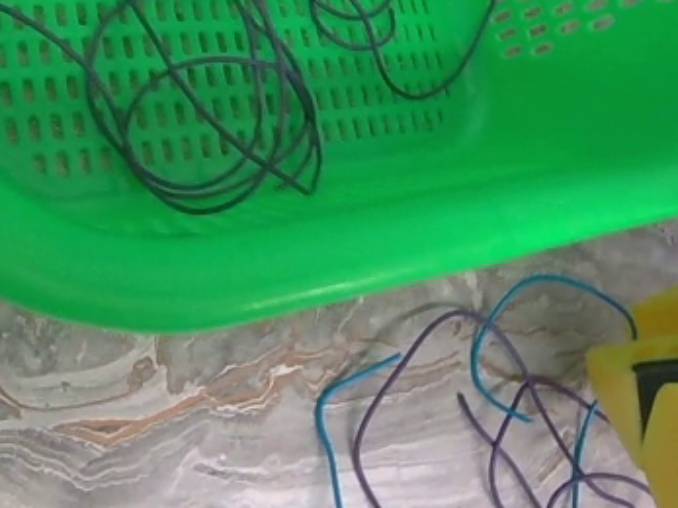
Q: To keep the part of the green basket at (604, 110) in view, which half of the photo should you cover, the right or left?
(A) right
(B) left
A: (B)
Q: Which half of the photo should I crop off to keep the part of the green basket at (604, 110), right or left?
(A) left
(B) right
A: (A)
